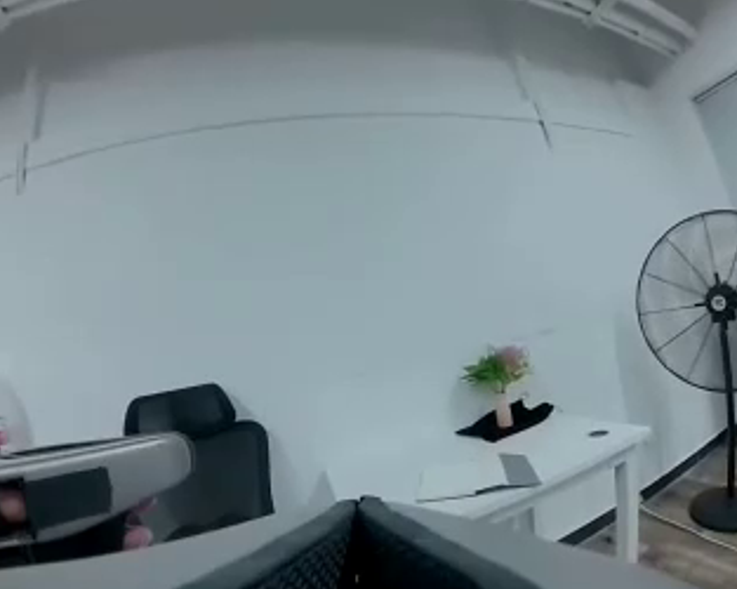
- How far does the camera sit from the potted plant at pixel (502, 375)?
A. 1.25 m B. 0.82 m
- A. 1.25 m
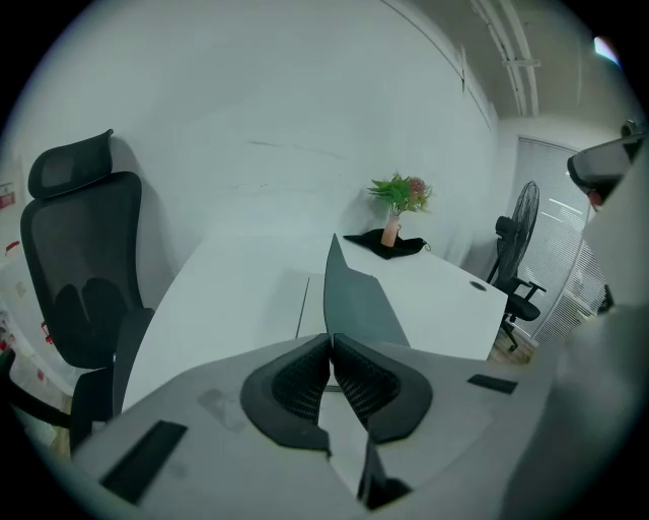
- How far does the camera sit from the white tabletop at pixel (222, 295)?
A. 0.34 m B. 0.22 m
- B. 0.22 m
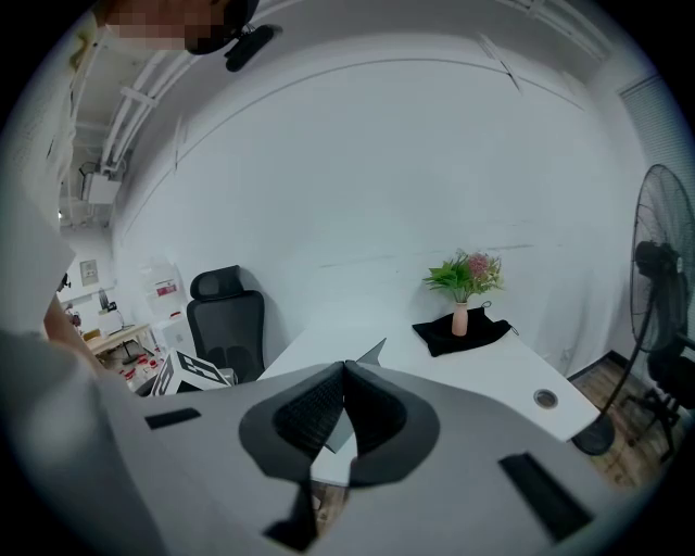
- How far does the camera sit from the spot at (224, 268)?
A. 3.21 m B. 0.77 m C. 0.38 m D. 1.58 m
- B. 0.77 m
